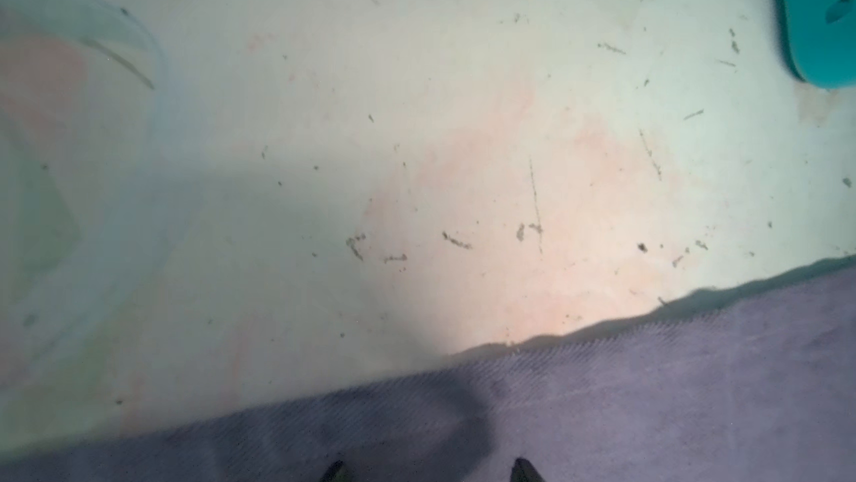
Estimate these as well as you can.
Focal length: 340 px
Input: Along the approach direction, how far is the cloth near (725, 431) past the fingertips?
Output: 2.8 cm.
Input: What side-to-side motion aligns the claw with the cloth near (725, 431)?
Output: 11.5 cm right.
